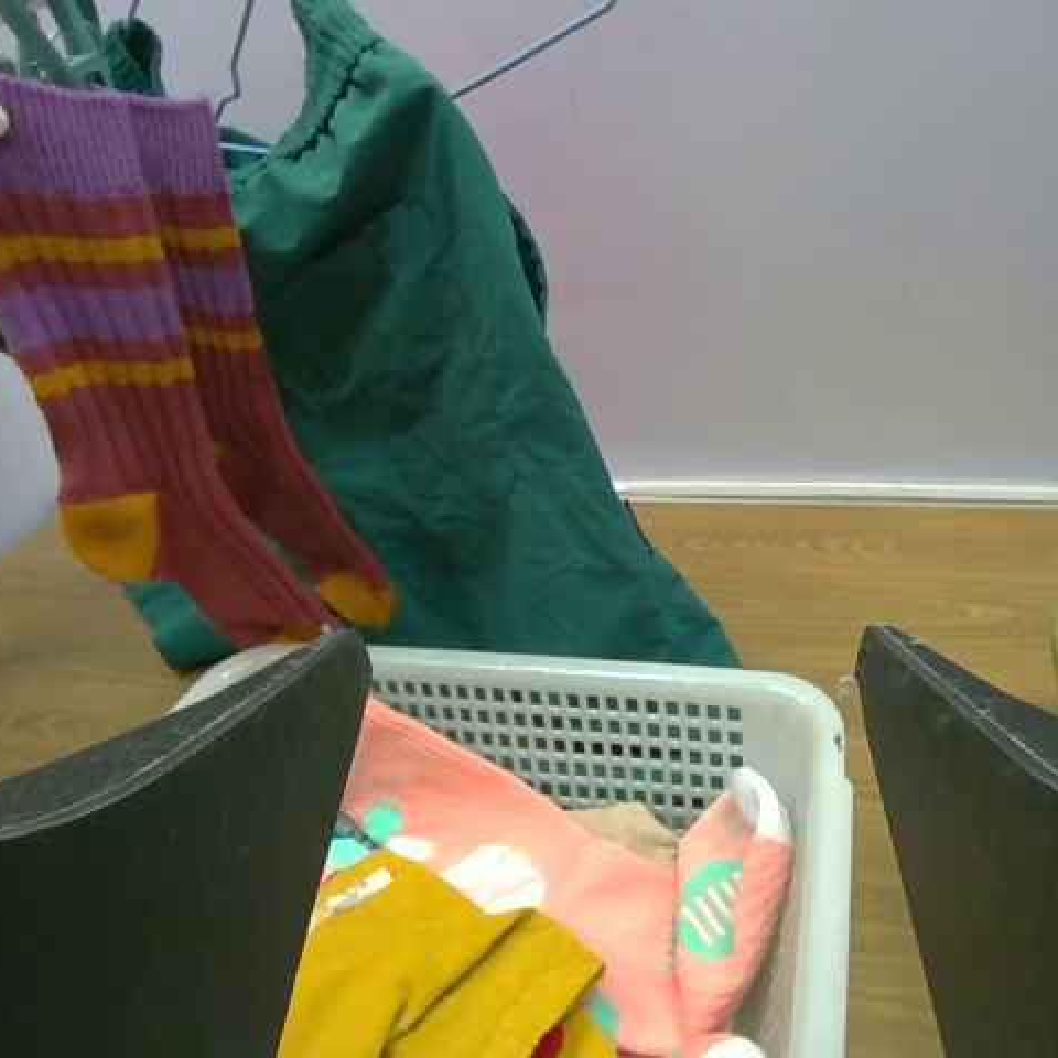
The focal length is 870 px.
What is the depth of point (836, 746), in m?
0.376
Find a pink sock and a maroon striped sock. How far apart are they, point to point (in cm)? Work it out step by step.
Pink sock: pixel (428, 799), depth ≈ 47.6 cm
Maroon striped sock: pixel (267, 474), depth ≈ 46.0 cm
Offset in the image plane ≈ 19.6 cm
Depth offset = 47.6 - 46.0 = 1.6 cm
Distance = √(offset in the image plane² + depth offset²) = √(19.6² + 1.6²) = 19.7 cm
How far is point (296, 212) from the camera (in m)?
0.401
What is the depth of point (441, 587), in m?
0.558
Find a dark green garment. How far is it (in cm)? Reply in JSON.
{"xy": [433, 408], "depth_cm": 46.4}
